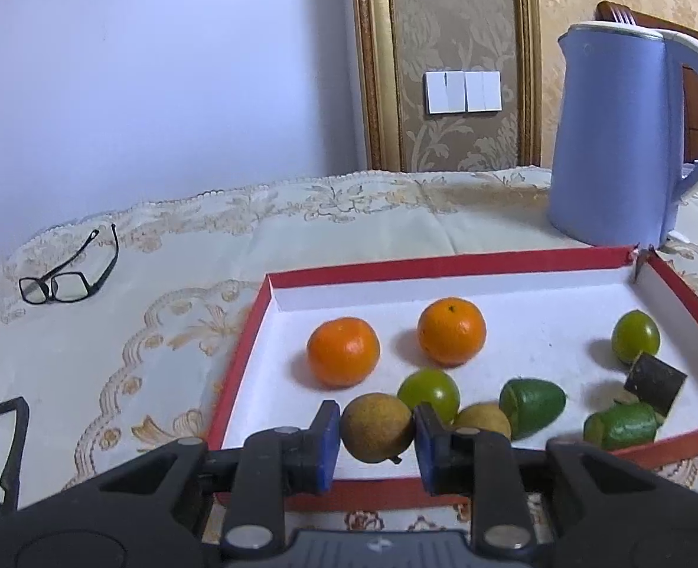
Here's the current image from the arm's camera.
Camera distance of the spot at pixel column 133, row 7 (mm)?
703mm
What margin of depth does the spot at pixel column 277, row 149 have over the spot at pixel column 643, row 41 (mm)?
623mm
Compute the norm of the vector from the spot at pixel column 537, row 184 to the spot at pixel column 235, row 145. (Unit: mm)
620mm
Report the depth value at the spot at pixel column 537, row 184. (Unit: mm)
570mm
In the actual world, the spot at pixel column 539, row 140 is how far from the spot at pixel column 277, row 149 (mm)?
588mm
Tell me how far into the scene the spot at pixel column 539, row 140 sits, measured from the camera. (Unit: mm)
903mm
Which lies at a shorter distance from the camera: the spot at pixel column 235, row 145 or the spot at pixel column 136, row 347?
The spot at pixel column 136, row 347
